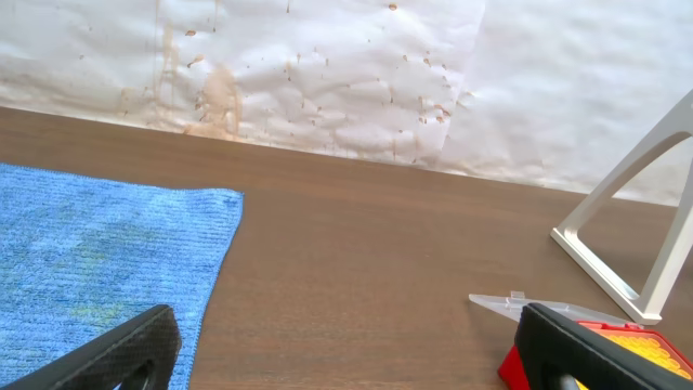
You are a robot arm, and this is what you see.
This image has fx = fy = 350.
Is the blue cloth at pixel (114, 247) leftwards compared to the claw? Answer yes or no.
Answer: yes
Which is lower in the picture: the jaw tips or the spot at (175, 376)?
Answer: In the picture, the spot at (175, 376) appears lower than the jaw tips.
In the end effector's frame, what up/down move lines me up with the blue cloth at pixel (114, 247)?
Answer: It's 0.118 m down.
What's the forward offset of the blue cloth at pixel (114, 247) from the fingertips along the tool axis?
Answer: Around 0.191 m to go.
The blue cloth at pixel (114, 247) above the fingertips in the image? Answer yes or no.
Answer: Yes.
